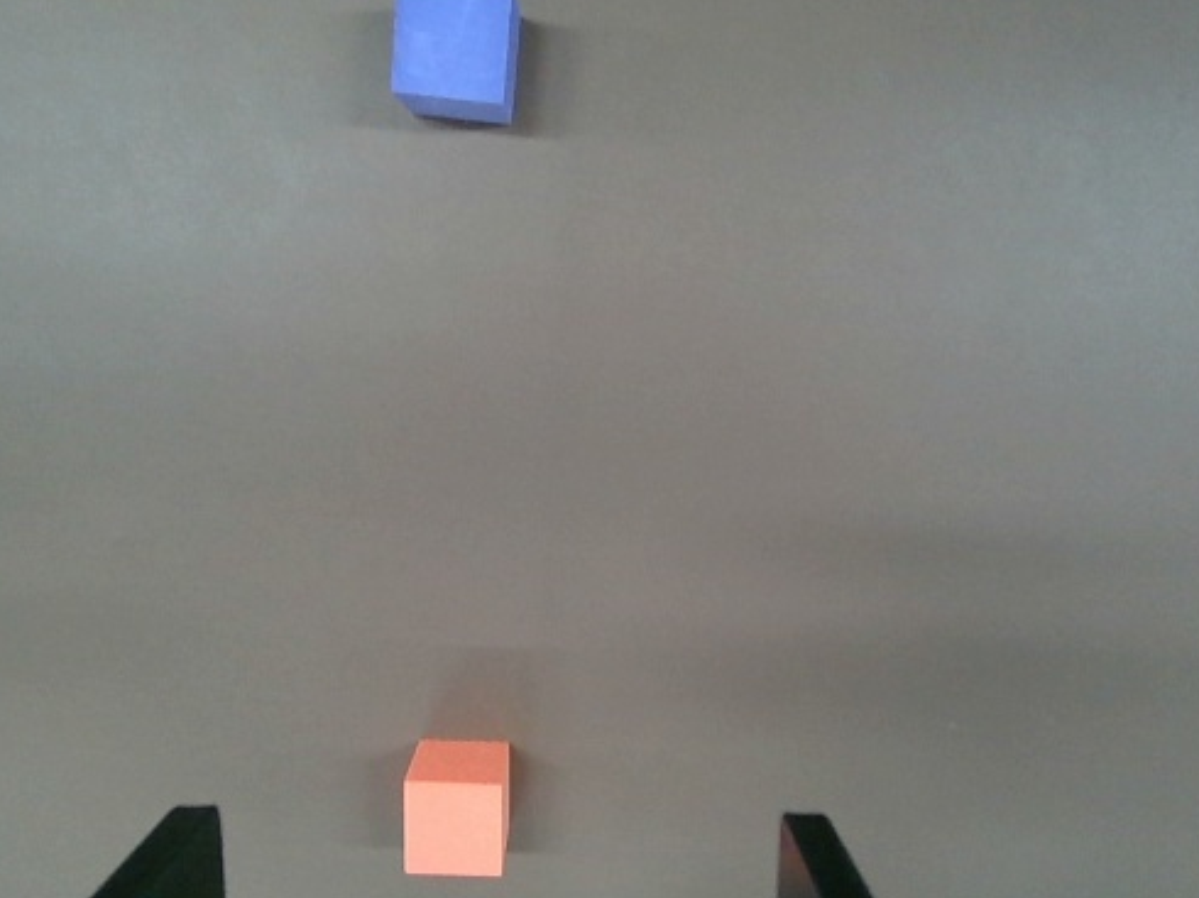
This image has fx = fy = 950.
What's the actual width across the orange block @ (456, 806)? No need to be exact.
approx. 66 mm

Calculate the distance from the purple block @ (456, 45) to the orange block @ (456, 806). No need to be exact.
approx. 434 mm

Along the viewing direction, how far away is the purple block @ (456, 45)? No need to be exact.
approx. 487 mm

